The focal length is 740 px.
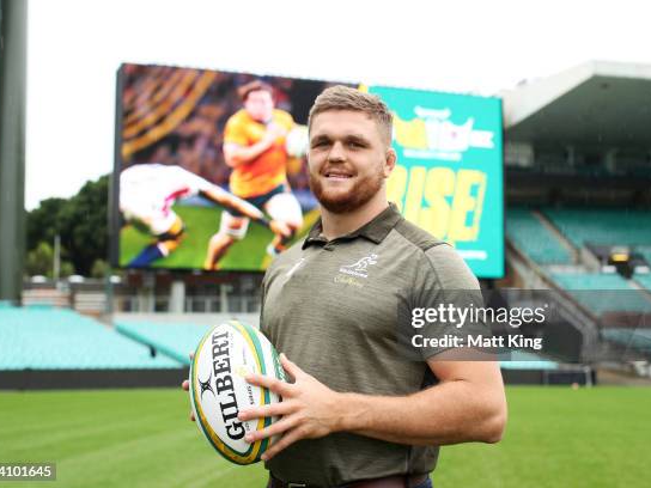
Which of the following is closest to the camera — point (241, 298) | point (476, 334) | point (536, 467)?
point (476, 334)

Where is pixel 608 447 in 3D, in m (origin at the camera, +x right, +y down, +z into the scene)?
(3.84, 2.77, 9.98)

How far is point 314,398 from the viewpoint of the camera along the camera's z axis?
1.98m

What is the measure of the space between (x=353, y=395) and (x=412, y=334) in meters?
0.24

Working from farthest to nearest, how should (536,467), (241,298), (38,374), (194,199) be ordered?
1. (241,298)
2. (194,199)
3. (38,374)
4. (536,467)

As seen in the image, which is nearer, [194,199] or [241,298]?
[194,199]

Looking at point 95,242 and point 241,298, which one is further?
point 95,242

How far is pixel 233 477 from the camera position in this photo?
7.82 meters

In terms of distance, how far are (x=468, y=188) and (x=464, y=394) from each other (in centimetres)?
2322

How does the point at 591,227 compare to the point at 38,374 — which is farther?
the point at 591,227

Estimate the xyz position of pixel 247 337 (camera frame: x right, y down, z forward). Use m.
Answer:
(-0.26, 0.31, 2.41)

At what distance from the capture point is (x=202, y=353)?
250 centimetres

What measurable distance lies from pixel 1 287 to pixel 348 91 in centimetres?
2510

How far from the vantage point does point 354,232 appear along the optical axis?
230 cm

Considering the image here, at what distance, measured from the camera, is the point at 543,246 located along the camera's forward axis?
104ft

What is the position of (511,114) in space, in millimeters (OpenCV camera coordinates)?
(7682, -5360, 30407)

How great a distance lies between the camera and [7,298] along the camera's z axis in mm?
25229

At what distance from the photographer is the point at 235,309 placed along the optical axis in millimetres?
27090

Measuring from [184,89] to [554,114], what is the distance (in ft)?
51.6

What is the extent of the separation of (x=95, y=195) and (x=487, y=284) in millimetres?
32704

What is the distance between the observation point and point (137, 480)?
755 cm

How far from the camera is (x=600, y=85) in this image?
2728 centimetres

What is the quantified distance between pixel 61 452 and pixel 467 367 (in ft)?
27.2
